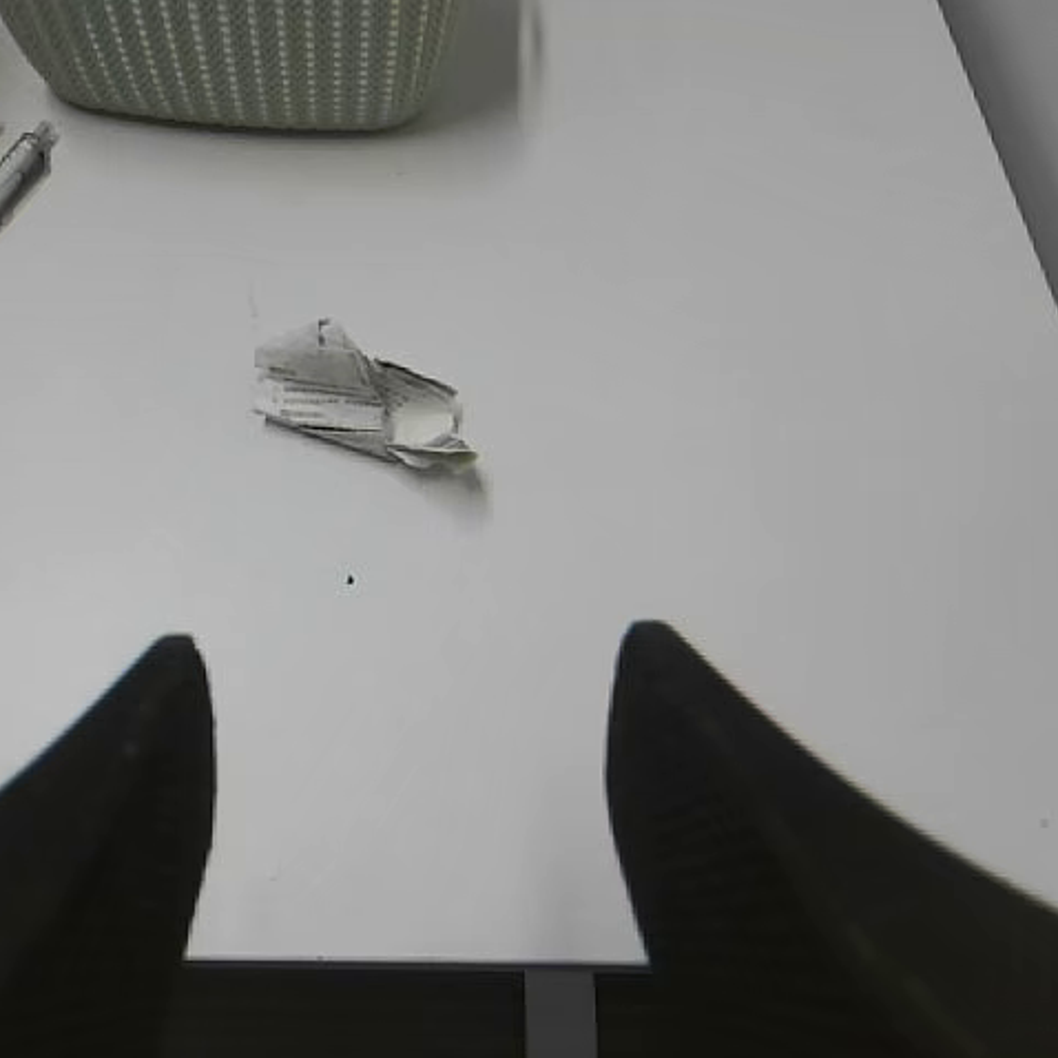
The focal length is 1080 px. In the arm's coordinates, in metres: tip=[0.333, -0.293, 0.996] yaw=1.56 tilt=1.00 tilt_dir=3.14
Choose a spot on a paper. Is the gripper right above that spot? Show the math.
Paper: pixel (359, 399)
Spot straight below the gripper: (415, 996)
Error right in the image ≈ -0.016 m
Error up in the image ≈ 0.190 m
Image right, in the arm's axes = (cos(yaw), sin(yaw)) = (cos(1.56), sin(1.56)) = (0.011, 1.000)
Image up, in the arm's axes = (-sin(yaw), cos(yaw)) = (-1.000, 0.011)
Move = error right × image right + error up × image up = -0.016 × (0.011, 1.000) + 0.190 × (-1.000, 0.011) = (-0.190, -0.014) m
Goal = tip + move = (0.333, -0.293) + (-0.190, -0.014) = (0.143, -0.307) m
Distance to move = √((-0.190)² + (-0.014)²) = 0.191 m
Lined up (within 0.02 m)? 0.191 ≥ 0.02, so no
